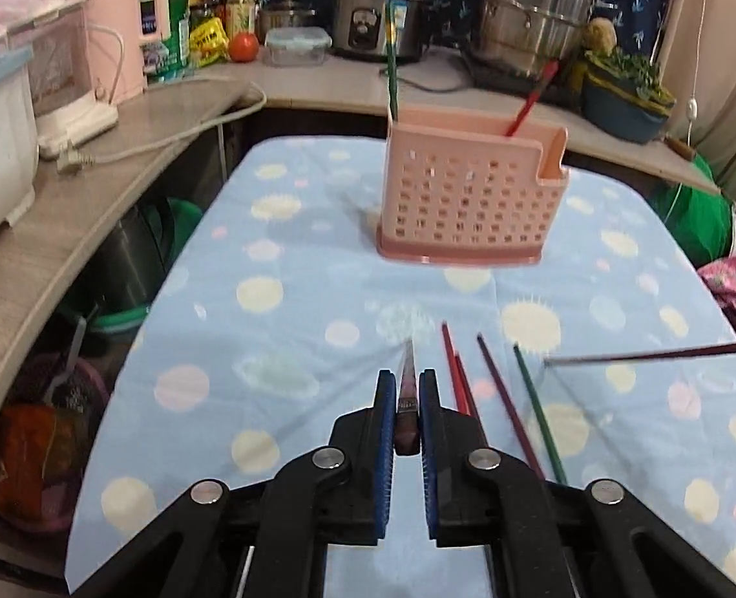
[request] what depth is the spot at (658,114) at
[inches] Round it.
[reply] It's roughly 25in from the lens.
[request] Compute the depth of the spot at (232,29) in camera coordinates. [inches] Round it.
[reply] About 33in from the camera.
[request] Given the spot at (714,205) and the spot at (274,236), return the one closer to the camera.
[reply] The closer one is the spot at (274,236).
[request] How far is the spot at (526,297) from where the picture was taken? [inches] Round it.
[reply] That's 15in.
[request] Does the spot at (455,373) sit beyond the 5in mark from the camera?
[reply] yes
